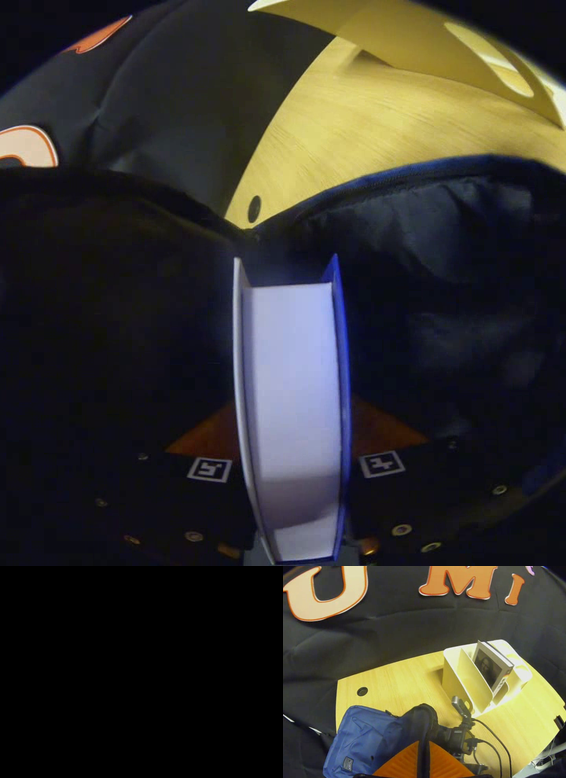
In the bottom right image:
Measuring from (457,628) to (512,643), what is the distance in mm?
647

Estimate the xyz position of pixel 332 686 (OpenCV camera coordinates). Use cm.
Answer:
(-50.4, 7.1, 59.1)

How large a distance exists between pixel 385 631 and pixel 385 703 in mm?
339

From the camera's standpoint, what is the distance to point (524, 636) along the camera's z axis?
2.915 feet

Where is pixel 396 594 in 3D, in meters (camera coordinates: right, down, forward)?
(-0.092, -0.307, 0.374)

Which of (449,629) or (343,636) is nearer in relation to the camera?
(343,636)

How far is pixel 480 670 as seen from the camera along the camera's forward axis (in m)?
0.483

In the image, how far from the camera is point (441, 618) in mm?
547

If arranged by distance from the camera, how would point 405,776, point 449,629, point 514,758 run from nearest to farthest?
point 405,776 < point 514,758 < point 449,629

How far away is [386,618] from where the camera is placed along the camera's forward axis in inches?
17.72

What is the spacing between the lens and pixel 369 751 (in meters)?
0.274

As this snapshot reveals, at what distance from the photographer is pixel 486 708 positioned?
48.2cm

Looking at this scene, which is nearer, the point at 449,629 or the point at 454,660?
the point at 454,660

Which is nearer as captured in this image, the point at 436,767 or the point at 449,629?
the point at 436,767

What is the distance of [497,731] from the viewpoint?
0.408 meters

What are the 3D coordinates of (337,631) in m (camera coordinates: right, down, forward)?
(-0.320, -0.188, 0.398)

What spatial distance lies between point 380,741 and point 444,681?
1.216 ft

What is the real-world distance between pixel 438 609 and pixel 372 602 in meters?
0.264

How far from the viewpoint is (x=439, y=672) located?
65.4 cm

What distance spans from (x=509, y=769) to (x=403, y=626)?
77.0cm

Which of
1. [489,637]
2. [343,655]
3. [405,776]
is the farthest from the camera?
[489,637]

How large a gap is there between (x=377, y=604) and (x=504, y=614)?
71.4 cm

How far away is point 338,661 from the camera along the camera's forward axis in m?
0.520
